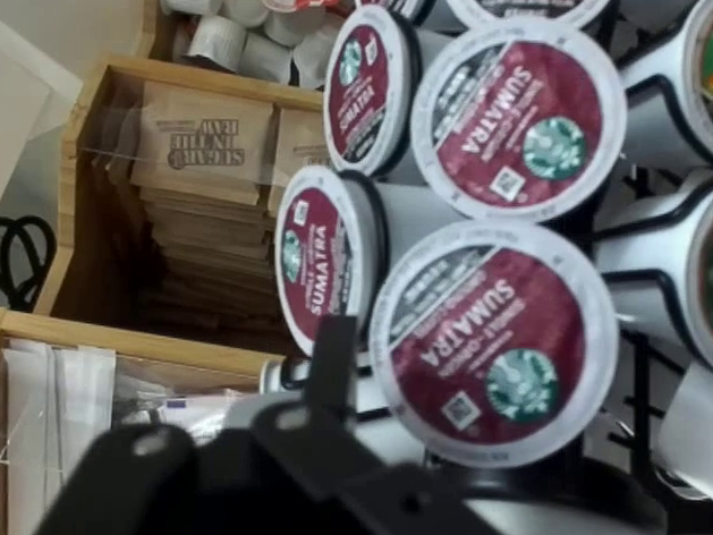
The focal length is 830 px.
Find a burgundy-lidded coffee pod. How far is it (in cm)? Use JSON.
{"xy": [492, 347], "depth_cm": 18.1}
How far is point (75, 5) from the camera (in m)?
0.477
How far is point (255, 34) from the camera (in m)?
0.498
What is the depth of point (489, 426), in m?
0.181
